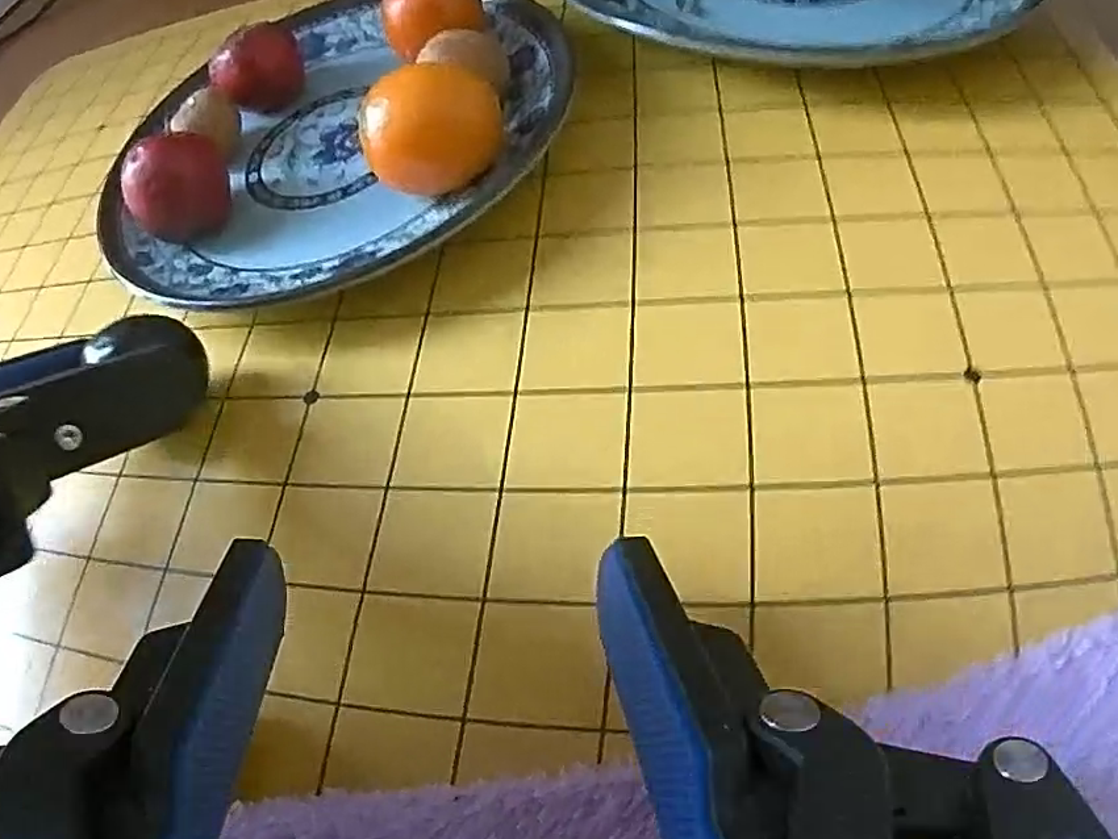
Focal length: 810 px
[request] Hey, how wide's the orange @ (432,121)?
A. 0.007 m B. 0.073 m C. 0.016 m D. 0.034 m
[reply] D
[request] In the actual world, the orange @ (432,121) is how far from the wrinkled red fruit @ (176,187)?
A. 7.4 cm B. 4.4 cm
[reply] A
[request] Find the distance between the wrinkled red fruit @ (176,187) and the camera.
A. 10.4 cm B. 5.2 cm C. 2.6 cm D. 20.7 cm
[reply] D
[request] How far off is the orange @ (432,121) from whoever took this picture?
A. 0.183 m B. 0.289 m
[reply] A
